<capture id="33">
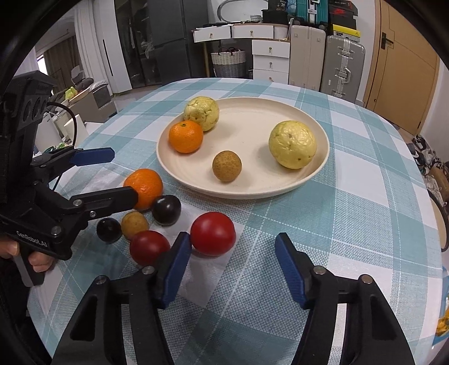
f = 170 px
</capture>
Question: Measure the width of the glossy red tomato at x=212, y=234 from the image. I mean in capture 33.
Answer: Roughly 3.2 centimeters.

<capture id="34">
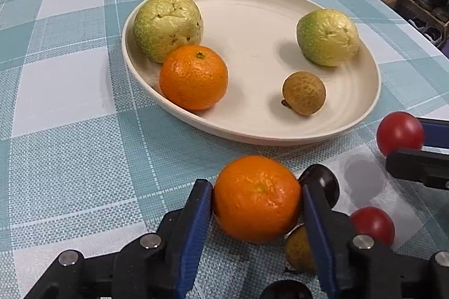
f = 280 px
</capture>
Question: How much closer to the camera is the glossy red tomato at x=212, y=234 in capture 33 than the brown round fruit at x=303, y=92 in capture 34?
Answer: 8.6 centimeters.

